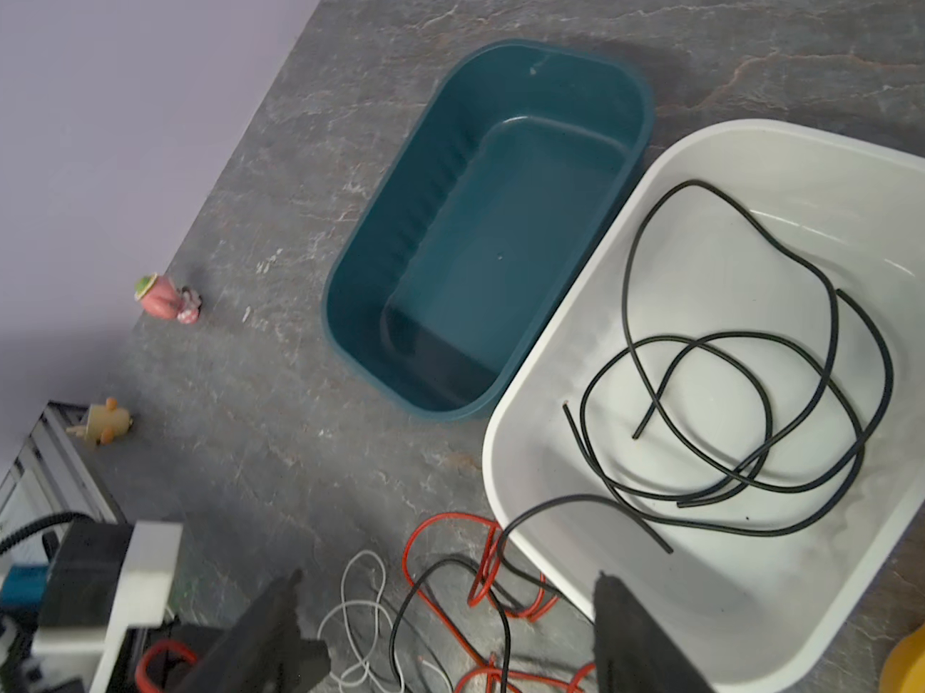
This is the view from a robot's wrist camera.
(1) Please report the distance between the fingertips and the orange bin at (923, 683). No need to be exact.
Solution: 8 in.
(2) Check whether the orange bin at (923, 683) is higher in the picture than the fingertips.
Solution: No.
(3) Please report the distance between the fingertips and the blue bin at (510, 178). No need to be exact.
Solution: 13 in.
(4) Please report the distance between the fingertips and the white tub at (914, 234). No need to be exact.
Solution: 11 in.
